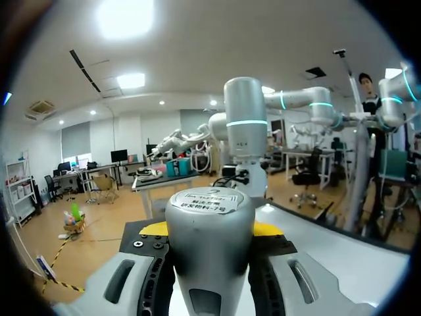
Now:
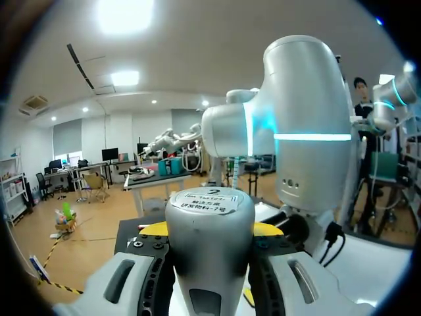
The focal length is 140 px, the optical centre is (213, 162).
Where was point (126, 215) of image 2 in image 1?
[135, 216]
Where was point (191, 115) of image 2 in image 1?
[200, 115]
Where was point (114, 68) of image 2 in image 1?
[120, 71]
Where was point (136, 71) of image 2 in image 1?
[142, 73]
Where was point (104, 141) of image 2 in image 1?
[113, 143]
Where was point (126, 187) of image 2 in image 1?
[134, 188]
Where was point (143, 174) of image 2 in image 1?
[151, 175]
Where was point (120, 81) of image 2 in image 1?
[127, 83]
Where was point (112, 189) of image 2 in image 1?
[121, 190]
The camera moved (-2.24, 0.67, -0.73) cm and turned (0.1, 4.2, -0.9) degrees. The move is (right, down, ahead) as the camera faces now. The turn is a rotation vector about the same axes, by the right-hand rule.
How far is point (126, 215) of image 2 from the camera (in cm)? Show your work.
Same point in image 1: (135, 216)
Lens distortion: too large to triangulate
Estimated depth ≈ 192.0 cm
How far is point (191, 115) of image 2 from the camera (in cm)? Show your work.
Same point in image 1: (200, 115)
Lens distortion: small
Corrected for the turn = (200, 115) rotated by (-0.1, -4.2, 0.9) degrees = (190, 115)
Shift in x = 190 - 191 = -1 px, too small to triangulate
Estimated depth ≈ 501.7 cm
